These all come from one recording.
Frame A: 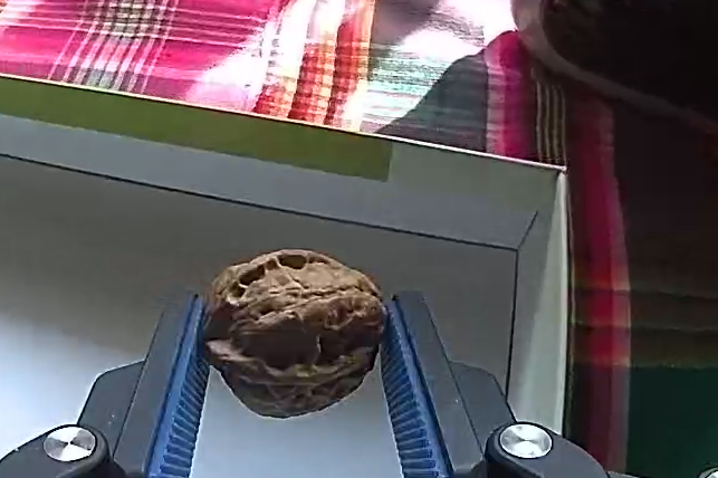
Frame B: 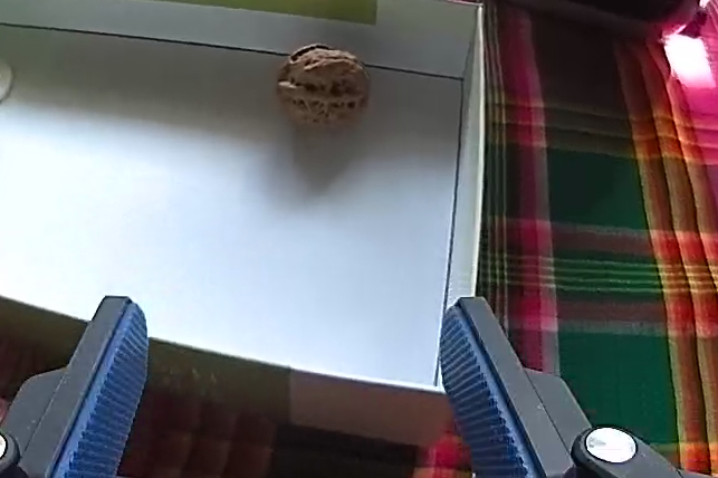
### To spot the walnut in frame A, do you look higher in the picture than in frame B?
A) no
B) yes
A

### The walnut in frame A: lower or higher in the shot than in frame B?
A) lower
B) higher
A

